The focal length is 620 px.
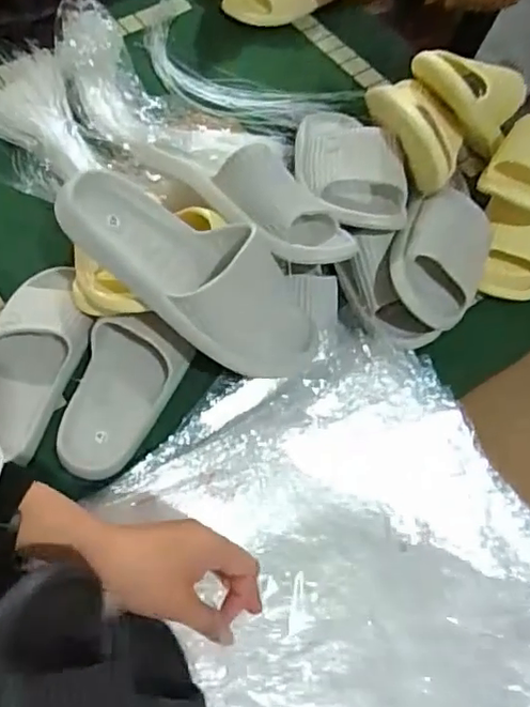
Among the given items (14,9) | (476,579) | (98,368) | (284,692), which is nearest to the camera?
(284,692)

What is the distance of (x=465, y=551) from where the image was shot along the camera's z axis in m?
0.577

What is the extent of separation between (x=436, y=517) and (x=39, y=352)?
0.425 metres

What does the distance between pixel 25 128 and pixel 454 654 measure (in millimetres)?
756

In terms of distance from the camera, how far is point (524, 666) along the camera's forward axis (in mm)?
538

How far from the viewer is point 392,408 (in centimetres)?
61.0

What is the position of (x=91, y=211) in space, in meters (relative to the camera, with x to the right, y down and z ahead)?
(-0.162, -0.128, 0.545)

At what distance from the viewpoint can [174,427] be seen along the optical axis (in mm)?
637

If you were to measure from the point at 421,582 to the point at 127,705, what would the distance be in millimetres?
304

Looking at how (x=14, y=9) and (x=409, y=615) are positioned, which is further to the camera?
(x=14, y=9)

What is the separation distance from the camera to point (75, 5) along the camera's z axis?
2.738ft

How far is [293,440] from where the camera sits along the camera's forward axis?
592mm

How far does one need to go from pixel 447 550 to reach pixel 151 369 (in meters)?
0.327

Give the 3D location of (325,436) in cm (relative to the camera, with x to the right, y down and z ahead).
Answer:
(4.9, 8.0, 59.7)

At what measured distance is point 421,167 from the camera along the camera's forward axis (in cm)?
71.8

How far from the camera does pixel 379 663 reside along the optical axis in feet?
1.719

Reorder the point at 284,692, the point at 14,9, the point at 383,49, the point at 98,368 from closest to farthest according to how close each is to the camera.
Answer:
the point at 284,692
the point at 98,368
the point at 14,9
the point at 383,49

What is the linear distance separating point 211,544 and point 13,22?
0.832m

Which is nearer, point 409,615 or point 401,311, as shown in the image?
point 409,615

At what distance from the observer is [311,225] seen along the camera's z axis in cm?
68.0

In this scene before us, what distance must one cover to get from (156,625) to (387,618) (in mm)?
224

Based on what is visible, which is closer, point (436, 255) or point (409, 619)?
point (409, 619)

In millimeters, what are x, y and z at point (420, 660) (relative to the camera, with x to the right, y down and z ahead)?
(121, 255, 530)
